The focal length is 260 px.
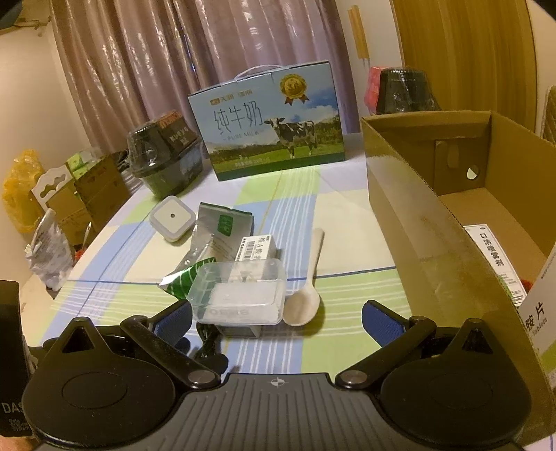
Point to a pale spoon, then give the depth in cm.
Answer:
[304, 298], 25.2 cm

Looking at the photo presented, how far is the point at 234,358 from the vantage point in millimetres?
223

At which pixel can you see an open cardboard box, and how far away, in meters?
[434,243], 0.137 meters

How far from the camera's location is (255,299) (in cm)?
23.6

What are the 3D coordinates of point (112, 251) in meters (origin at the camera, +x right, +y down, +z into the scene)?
(-0.324, 0.025, 0.436)

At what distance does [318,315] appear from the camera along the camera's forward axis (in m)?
0.241

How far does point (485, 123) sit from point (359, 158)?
26.5 centimetres

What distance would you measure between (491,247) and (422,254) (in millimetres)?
120

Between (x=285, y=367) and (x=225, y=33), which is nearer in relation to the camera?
(x=285, y=367)

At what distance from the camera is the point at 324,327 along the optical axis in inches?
9.02

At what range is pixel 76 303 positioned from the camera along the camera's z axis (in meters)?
0.339

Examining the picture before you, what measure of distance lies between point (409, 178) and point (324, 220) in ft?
0.637

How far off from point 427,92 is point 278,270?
1.270ft

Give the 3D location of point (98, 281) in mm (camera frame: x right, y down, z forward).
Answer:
(-314, 74, 374)

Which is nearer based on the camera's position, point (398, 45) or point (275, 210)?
point (275, 210)

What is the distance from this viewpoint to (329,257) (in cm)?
30.0

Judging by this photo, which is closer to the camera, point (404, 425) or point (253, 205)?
point (404, 425)

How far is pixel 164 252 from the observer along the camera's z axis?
389 millimetres

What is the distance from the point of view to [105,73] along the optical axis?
1146 mm

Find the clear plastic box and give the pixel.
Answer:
(240, 295)
